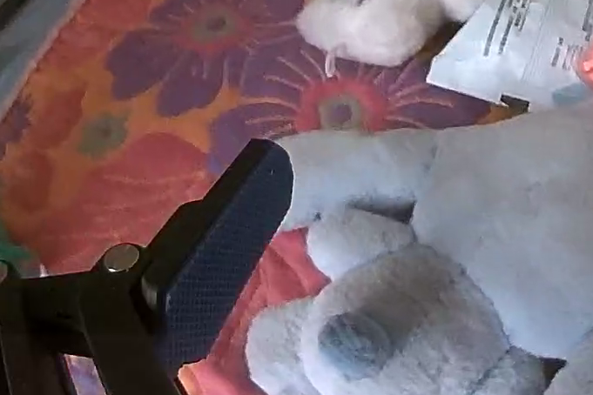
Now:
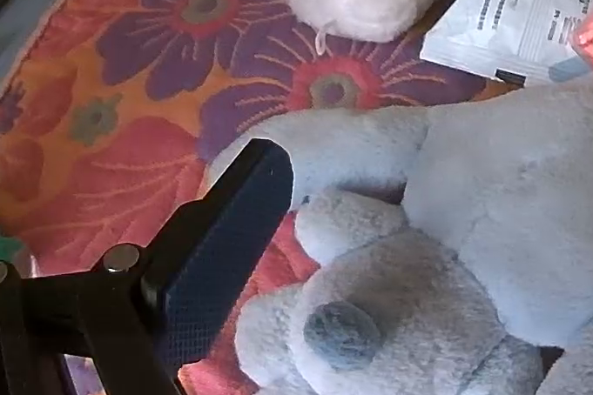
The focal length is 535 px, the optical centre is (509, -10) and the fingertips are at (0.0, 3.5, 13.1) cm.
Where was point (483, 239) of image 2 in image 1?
[490, 255]
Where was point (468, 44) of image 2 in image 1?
[475, 69]
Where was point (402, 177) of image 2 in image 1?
[411, 197]
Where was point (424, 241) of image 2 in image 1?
[432, 256]
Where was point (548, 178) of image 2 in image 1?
[552, 198]
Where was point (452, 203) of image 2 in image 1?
[459, 220]
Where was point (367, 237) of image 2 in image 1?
[376, 252]
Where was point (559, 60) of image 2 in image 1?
[562, 85]
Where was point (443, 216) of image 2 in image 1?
[451, 233]
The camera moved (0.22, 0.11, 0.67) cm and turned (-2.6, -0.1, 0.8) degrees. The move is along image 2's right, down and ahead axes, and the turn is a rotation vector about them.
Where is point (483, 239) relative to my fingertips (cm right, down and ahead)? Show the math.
Same point in image 1: (490, 255)
Lens distortion: too large to triangulate
Depth ~ 10.9 cm
Right of the camera ~ -0.6 cm
Down from the camera ~ 5.5 cm
From the fingertips = (right, down, depth) - fingertips = (-0.6, 5.5, 10.9) - (0.0, 3.5, 13.1) = (-0.6, 2.0, -2.2) cm
Would closing now pinch that exact spot? maybe
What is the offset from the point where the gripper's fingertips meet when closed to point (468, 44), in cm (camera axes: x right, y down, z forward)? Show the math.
Same point in image 1: (475, 69)
Lens distortion: small
Corrected for the turn = (475, 69) rotated by (2.6, 0.1, -0.8) degrees = (477, 45)
Disparity in x = 477 - 468 = 9 px, too small to triangulate
Depth ~ 20.4 cm
Right of the camera = (x - centre x) * depth / focal length = (468 - 509) * 20.4 / 535 = -1.6 cm
Down from the camera = (y - centre y) * depth / focal length = (44 - (-10)) * 20.4 / 535 = 2.1 cm
From the fingertips = (right, down, depth) - fingertips = (-1.6, 2.1, 20.4) - (0.0, 3.5, 13.1) = (-1.6, -1.4, 7.3) cm
Would closing now pinch that exact spot? no
